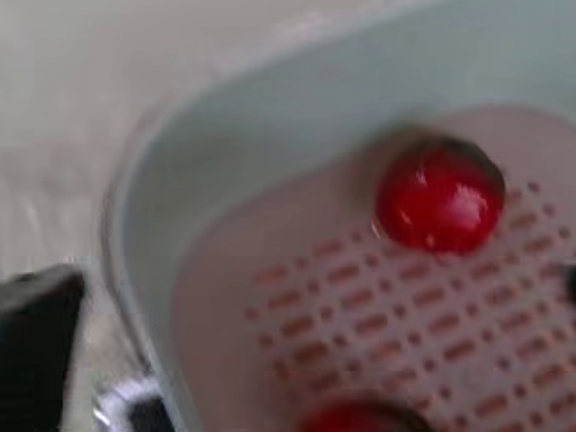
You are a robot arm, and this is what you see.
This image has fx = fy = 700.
distance camera to the surface at (36,31) (centimeters): 23.4
distance from camera to the surface at (544,106) (centimeters): 18.1
direct distance the surface at (515,99)–the surface at (38,276) (centimeters): 12.7
front-most of the surface at (128,196), the surface at (515,99): surface at (128,196)
the surface at (128,196) ↔ the surface at (36,31) distance (centimeters): 12.9
estimated depth of the surface at (43,38) (centimeters): 23.3
estimated depth of the surface at (436,416) (centimeters): 17.0
